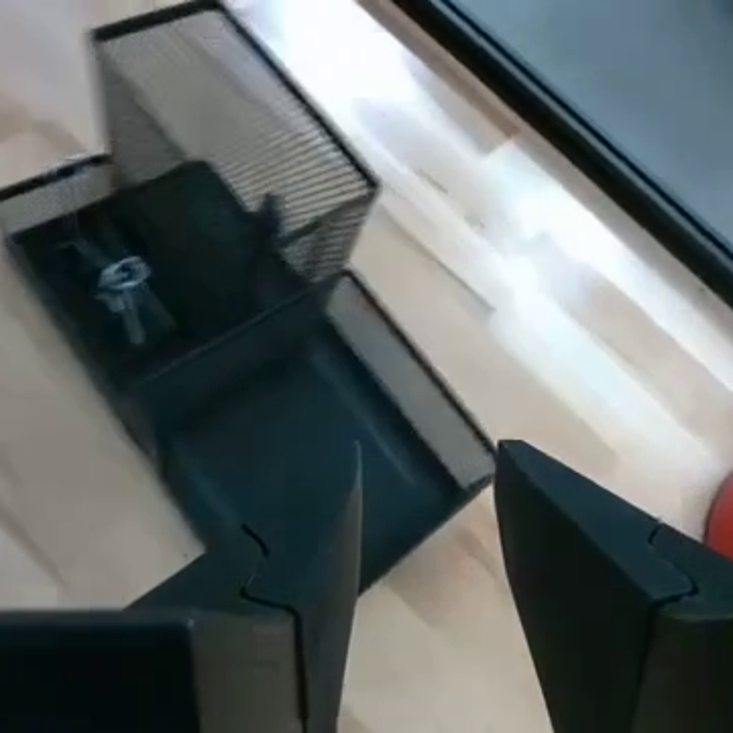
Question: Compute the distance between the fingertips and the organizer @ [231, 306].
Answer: about 8.2 in

